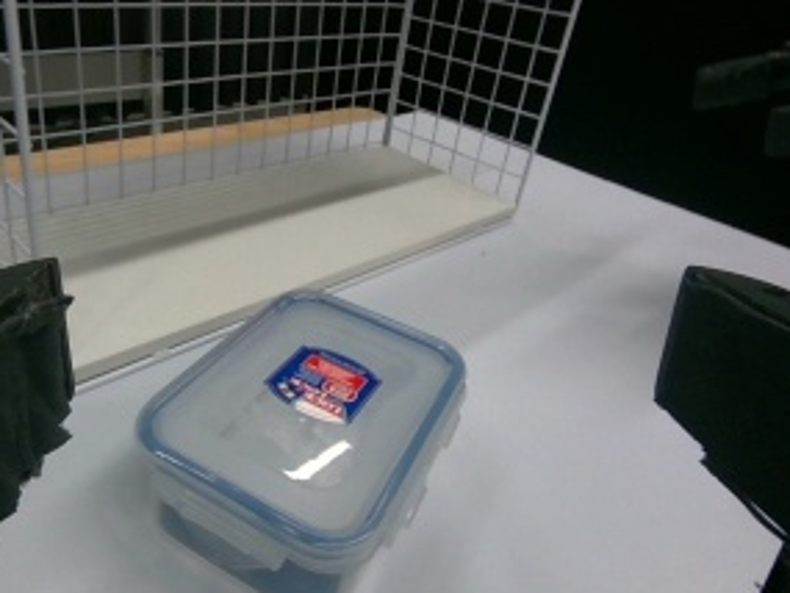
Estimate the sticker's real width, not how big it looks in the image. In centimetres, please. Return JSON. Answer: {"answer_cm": 3.4}
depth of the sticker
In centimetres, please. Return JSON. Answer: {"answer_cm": 23.5}
